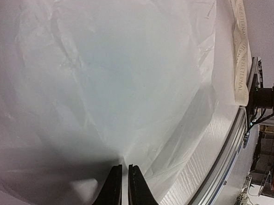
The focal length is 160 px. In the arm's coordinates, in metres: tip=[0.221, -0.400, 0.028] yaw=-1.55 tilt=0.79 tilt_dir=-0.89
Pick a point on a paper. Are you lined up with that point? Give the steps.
Paper: at (122, 75)
Spot straight below the gripper: (109, 159)
Offset right in the picture ≈ 0.010 m
Offset up in the picture ≈ 0.064 m
Picture right, in the arm's axes = (cos(yaw), sin(yaw)) = (cos(-1.55), sin(-1.55)) = (0.021, -1.000)
Picture up, in the arm's axes = (-sin(yaw), cos(yaw)) = (1.000, 0.021)
Move = offset right · picture right + offset up · picture up = 0.010 · (0.021, -1.000) + 0.064 · (1.000, 0.021) = (0.064, -0.009) m
Target = tip + move = (0.221, -0.400) + (0.064, -0.009) = (0.285, -0.409) m
Distance to move = √(0.064² + (-0.009)²) = 0.065 m
Lined up (within 0.02 m)? 0.065 ≥ 0.02, so no
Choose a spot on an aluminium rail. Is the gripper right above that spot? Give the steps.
Aluminium rail: at (228, 145)
Spot straight below the gripper: (109, 159)
Offset right in the picture ≈ 0.264 m
Offset up in the picture ≈ -0.057 m (as if seen from straight overhead; perspective puts the point's pixel above the landing spot)
Picture right, in the arm's axes = (cos(yaw), sin(yaw)) = (cos(-1.55), sin(-1.55)) = (0.021, -1.000)
Picture up, in the arm's axes = (-sin(yaw), cos(yaw)) = (1.000, 0.021)
Move = offset right · picture right + offset up · picture up = 0.264 · (0.021, -1.000) + (-0.057) · (1.000, 0.021) = (-0.051, -0.265) m
Target = tip + move = (0.221, -0.400) + (-0.051, -0.265) = (0.170, -0.665) m
Distance to move = √((-0.051)² + (-0.265)²) = 0.270 m
Lined up (within 0.02 m)? 0.270 ≥ 0.02, so no
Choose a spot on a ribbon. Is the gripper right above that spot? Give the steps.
Ribbon: at (240, 52)
Spot straight below the gripper: (109, 159)
Offset right in the picture ≈ 0.310 m
Offset up in the picture ≈ 0.137 m
Picture right, in the arm's axes = (cos(yaw), sin(yaw)) = (cos(-1.55), sin(-1.55)) = (0.021, -1.000)
Picture up, in the arm's axes = (-sin(yaw), cos(yaw)) = (1.000, 0.021)
Move = offset right · picture right + offset up · picture up = 0.310 · (0.021, -1.000) + 0.137 · (1.000, 0.021) = (0.144, -0.307) m
Target = tip + move = (0.221, -0.400) + (0.144, -0.307) = (0.365, -0.707) m
Distance to move = √(0.144² + (-0.307)²) = 0.339 m
Lined up (within 0.02 m)? 0.339 ≥ 0.02, so no
